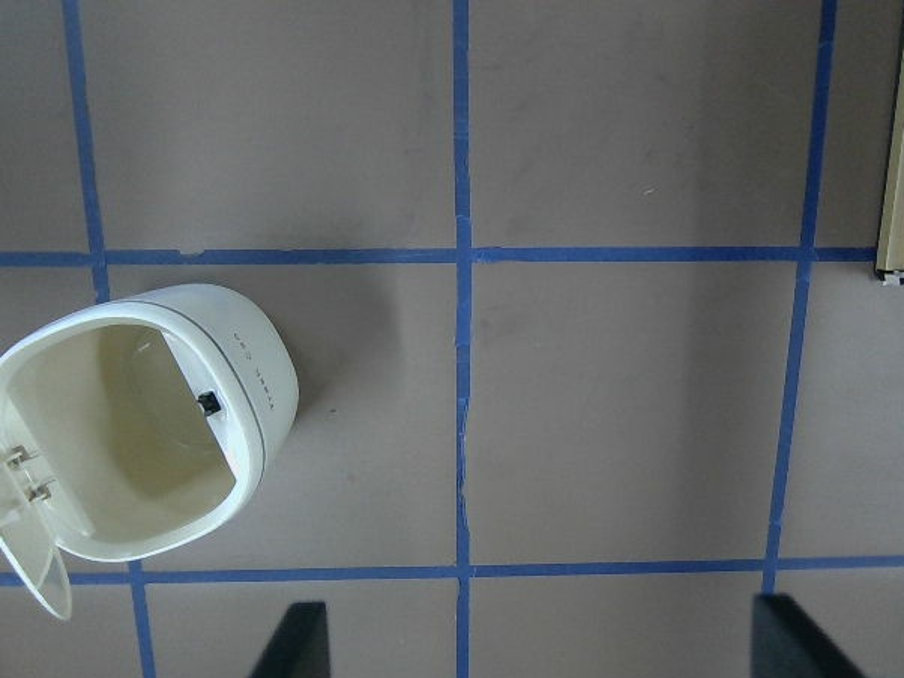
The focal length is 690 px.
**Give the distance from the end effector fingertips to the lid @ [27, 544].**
28 cm

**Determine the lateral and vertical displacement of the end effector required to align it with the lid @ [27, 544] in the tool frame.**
left 23 cm, then down 4 cm

